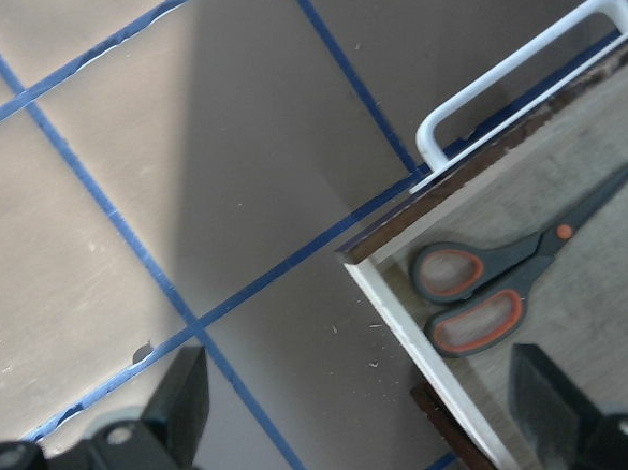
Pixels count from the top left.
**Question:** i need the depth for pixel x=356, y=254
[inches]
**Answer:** about 10.9 in

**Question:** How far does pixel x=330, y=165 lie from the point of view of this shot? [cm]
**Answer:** about 43.7 cm

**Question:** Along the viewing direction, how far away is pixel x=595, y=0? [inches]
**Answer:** about 12.3 in

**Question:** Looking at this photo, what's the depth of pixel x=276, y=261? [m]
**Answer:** about 0.436 m

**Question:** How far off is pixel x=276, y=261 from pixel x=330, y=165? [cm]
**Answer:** about 9.5 cm

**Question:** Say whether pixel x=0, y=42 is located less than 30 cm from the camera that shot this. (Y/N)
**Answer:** N

